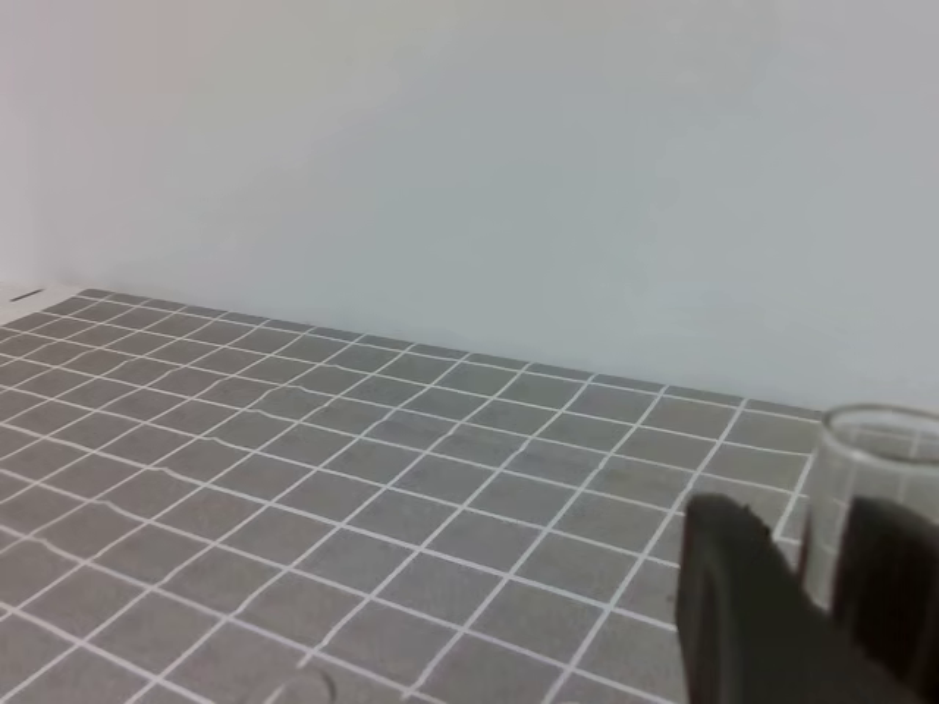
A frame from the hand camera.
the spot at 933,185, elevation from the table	0.129 meters
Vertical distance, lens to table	0.242 meters
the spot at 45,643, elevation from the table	0.000 meters
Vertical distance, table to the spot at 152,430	0.000 meters
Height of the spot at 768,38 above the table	0.200 meters
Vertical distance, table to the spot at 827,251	0.091 meters
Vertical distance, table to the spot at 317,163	0.127 meters
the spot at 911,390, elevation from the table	0.017 meters
